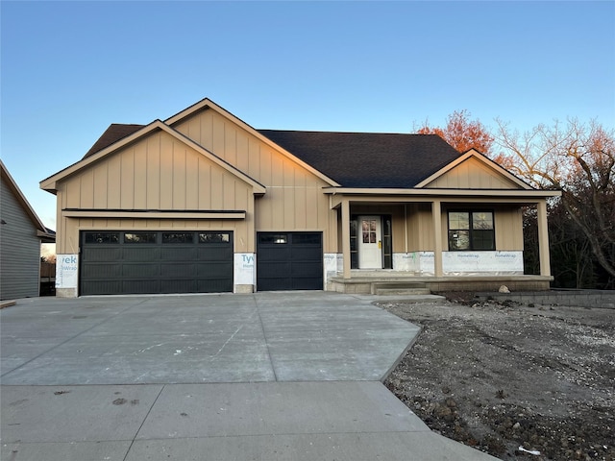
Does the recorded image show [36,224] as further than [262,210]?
Yes

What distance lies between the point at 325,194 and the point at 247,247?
3.34 m

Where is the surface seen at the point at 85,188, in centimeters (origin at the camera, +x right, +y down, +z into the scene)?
(-699, -131, 1285)

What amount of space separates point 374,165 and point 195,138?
6.74 metres

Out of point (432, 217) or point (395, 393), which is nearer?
point (395, 393)

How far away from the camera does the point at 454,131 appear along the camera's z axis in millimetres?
30859

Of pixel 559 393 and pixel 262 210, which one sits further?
pixel 262 210

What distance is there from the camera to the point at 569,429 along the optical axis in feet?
11.8

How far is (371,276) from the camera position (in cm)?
1419

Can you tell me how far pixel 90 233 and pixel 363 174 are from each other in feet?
31.0

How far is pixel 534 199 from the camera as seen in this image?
557 inches

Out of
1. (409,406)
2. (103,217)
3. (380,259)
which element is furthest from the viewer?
(380,259)

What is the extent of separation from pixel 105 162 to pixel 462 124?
84.8ft

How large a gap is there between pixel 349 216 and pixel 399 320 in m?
6.18

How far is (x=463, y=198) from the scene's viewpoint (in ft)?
45.4

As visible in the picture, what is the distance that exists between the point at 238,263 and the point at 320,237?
3.00 meters

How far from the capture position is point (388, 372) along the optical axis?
16.5ft

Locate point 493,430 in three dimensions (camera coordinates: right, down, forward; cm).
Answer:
(162, 175, 357)

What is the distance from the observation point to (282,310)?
31.5 ft

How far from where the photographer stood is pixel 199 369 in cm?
512

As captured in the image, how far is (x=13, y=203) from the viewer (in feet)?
56.4

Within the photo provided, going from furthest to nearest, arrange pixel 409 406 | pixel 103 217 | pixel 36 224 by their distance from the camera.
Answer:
pixel 36 224 → pixel 103 217 → pixel 409 406

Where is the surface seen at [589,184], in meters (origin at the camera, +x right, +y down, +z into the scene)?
(14.69, -2.38, 21.31)
